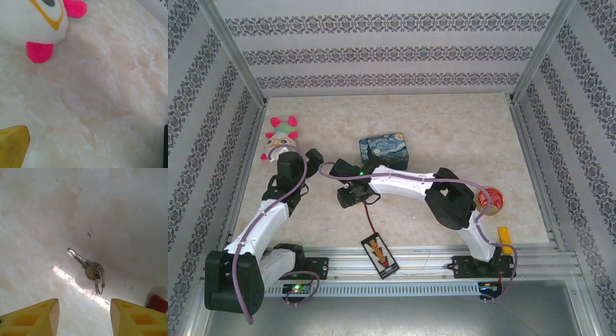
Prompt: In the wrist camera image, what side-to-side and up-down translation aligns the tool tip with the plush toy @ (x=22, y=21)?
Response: left by 93 millimeters, up by 61 millimeters

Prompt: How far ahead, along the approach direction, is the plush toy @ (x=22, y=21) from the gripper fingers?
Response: 111 millimeters

